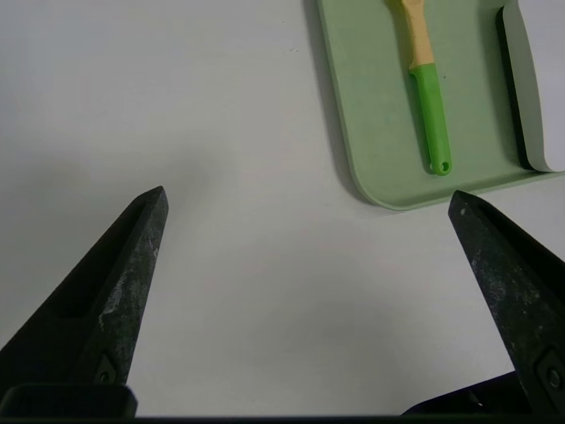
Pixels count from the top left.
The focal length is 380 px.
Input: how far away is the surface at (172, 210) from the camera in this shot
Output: Depth: 23.5 cm.
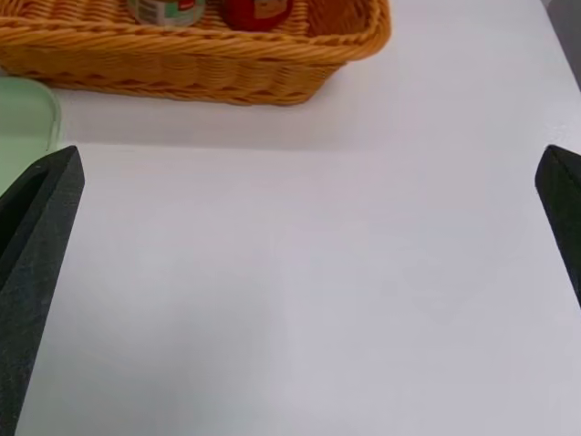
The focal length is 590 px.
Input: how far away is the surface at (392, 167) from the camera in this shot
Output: Depth: 42.5 cm.
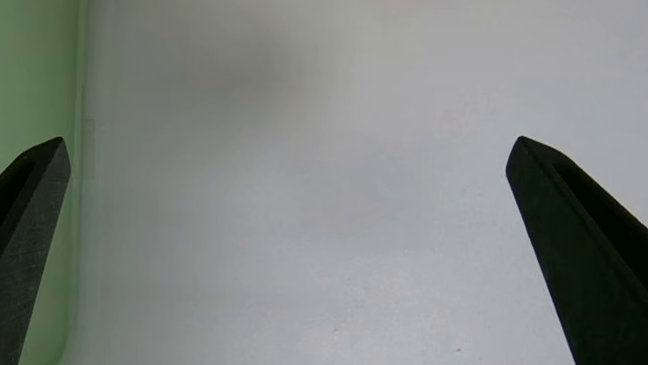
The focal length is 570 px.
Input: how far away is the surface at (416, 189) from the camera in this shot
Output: Depth: 29.7 cm.
